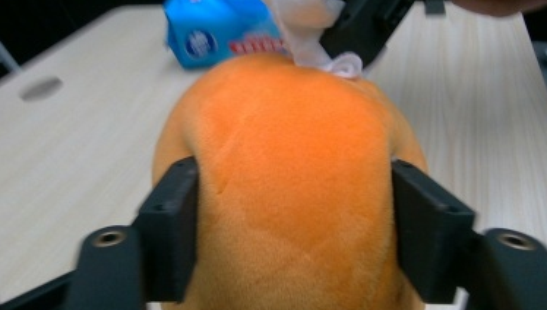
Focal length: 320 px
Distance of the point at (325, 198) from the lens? The point at (325, 198) sits about 7.8cm away.
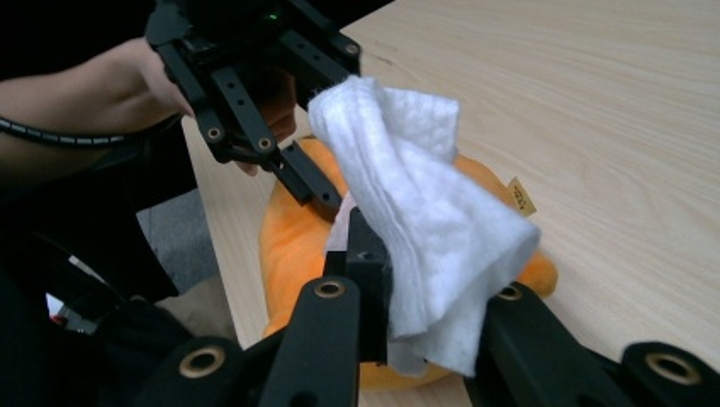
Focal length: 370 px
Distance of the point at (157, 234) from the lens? The point at (157, 234) sits about 155.9cm away.
